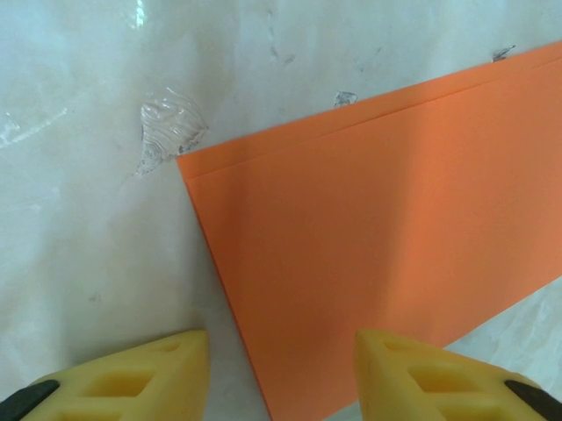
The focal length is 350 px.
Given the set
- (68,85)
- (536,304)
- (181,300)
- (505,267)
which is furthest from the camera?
(536,304)

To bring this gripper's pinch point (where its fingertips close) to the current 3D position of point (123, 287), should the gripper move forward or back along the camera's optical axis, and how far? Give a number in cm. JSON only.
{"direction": "back", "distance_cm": 1.8}

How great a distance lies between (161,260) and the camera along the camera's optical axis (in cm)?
7.7

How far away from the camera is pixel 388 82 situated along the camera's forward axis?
8.7 centimetres

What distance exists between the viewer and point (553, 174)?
127 millimetres

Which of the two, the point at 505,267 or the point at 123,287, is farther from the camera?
the point at 505,267

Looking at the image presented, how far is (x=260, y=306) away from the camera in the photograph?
93 millimetres

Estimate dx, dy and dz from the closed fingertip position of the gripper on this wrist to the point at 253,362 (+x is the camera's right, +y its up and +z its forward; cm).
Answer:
(-0.9, -0.7, 0.4)

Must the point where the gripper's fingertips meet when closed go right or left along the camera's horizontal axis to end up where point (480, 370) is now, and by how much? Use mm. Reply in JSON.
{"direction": "right", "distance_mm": 38}

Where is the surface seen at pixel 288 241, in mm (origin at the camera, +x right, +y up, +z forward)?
(2, -7, 90)

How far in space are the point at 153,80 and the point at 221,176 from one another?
0.077 ft

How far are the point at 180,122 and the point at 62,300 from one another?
0.04 metres

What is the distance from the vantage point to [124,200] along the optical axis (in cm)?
7.0

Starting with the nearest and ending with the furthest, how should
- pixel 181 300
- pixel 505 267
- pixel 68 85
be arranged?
pixel 68 85 < pixel 181 300 < pixel 505 267

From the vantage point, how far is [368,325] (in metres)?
0.11

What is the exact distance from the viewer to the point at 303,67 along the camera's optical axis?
7.7 cm

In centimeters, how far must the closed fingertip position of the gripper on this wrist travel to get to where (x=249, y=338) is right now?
0.9

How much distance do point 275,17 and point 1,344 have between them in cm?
8.7

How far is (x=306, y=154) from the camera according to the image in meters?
0.08

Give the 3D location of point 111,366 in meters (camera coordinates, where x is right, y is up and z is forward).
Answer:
(-0.034, -0.031, 0.070)

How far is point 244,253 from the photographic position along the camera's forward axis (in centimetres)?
8.5

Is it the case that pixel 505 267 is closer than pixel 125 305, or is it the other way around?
pixel 125 305

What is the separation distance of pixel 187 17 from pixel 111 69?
17 mm

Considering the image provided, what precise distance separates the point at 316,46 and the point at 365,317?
81 millimetres

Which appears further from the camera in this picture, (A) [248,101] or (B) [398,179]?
(B) [398,179]

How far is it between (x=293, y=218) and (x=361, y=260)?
1.09 inches

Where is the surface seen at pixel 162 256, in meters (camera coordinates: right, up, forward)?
(-0.027, -0.009, 0.077)
